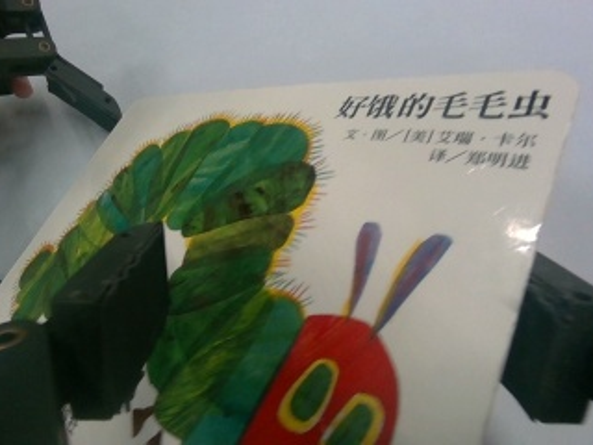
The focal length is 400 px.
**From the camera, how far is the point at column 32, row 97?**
24.1 centimeters

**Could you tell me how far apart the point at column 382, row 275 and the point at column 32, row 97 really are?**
25.9 centimeters

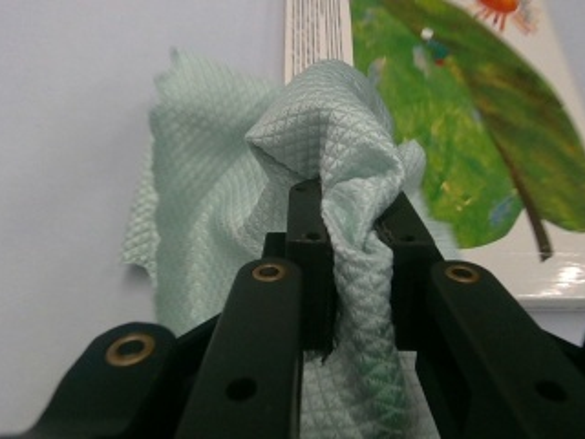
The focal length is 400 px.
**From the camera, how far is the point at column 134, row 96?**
16.8 centimeters

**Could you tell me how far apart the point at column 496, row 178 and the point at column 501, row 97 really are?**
4.1 centimeters

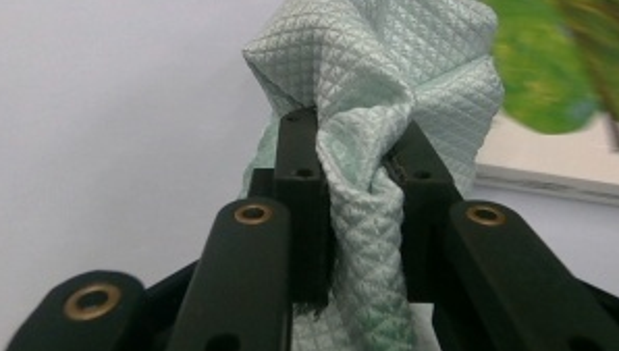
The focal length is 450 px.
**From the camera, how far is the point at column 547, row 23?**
19.8 centimeters

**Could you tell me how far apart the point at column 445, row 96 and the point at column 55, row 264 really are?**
14.3 centimeters

